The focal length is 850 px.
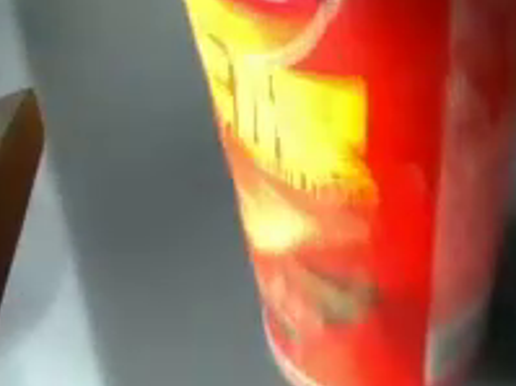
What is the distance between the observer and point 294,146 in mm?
157

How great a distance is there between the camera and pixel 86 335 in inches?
11.06

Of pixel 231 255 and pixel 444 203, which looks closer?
pixel 444 203

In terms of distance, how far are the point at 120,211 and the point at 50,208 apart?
0.027 m

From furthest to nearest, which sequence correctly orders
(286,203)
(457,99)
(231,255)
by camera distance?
(231,255)
(286,203)
(457,99)

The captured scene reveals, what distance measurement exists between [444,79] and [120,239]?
18.4cm

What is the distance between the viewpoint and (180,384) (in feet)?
0.877

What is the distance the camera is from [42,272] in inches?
11.69

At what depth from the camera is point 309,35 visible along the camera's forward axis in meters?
0.132

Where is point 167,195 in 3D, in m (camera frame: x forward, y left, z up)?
(0.310, 0.032, -0.001)

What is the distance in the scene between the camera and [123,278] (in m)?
0.292

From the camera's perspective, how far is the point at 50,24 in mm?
374

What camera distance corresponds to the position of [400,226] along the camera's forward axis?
17.1 centimetres

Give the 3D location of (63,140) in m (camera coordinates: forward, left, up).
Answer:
(0.333, 0.075, 0.020)

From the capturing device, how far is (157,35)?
1.196ft

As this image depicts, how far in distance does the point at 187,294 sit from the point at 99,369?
1.44 inches

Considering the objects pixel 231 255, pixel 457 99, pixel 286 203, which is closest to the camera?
pixel 457 99

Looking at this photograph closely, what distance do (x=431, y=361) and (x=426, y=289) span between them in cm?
3.7

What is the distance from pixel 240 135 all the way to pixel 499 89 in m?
0.051

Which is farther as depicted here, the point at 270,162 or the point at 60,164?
the point at 60,164

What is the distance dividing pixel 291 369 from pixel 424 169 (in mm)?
108

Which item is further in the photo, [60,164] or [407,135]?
[60,164]

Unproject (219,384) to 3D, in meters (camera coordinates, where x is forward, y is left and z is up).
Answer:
(0.266, 0.011, -0.059)
